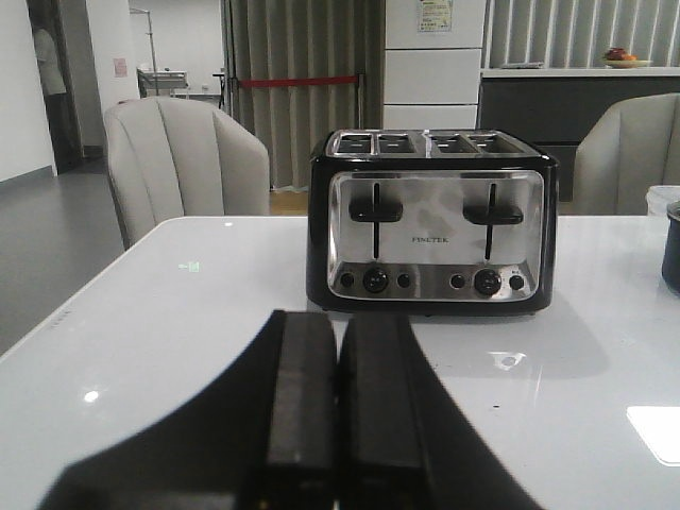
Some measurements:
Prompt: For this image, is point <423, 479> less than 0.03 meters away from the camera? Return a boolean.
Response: False

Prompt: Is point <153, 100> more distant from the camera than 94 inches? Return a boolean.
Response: False

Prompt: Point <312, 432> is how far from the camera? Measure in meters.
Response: 0.076 meters

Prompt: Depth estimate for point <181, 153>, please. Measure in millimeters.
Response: 1606 millimeters

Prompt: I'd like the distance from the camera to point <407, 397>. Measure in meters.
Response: 0.084 meters

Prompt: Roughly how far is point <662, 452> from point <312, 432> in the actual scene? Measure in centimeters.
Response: 39.9 centimeters

